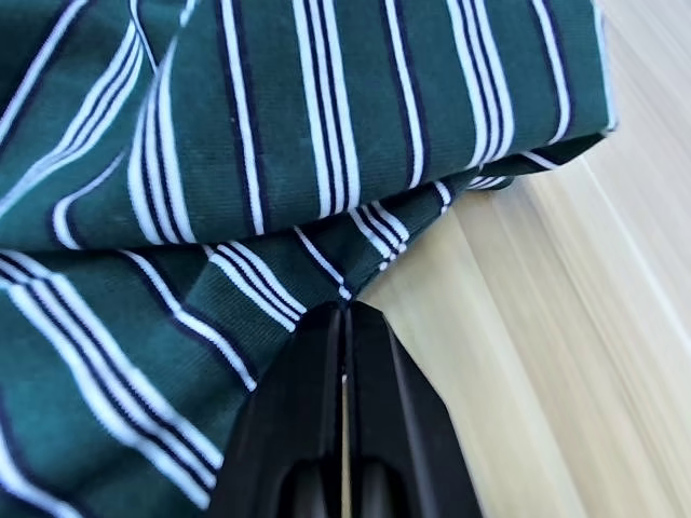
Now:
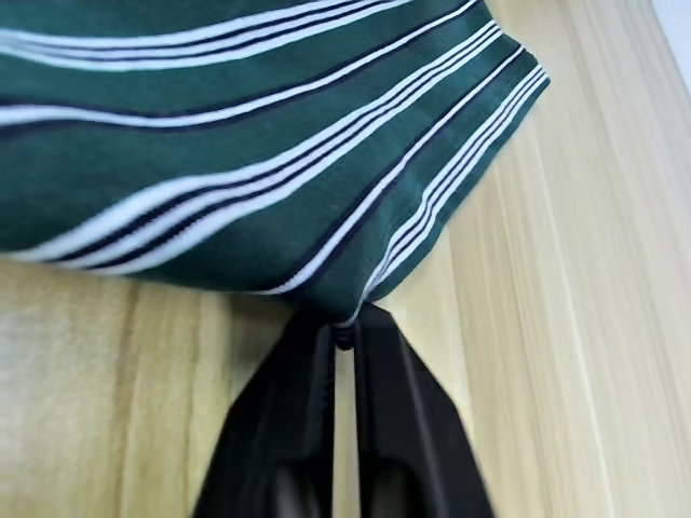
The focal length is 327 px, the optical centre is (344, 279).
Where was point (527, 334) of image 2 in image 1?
[588, 289]
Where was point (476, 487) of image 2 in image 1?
on the gripper
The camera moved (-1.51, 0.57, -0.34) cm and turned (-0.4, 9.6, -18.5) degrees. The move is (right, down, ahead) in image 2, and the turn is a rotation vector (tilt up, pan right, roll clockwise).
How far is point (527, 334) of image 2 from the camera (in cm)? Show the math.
In image 1: (588, 289)
Lens distortion: small
Corrected for the turn = (588, 289) rotated by (0.4, -9.6, 18.5) degrees = (499, 347)
Disparity in x = 499 - 527 = -28 px
Pixels from centre = 499 - 344 = 155 px
Depth = (focal length * move right - pixels from centre * move ahead) / disparity = (327 * (-1.51) - 155 * (-0.34)) / (-28) = (-493.77 - (-52.7)) / (-28) = -441.07 / (-28) = 15.8 cm
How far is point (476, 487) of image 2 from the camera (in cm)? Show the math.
In image 1: it moves with the camera, so can't triangulate
Depth ≈ 5.1 cm
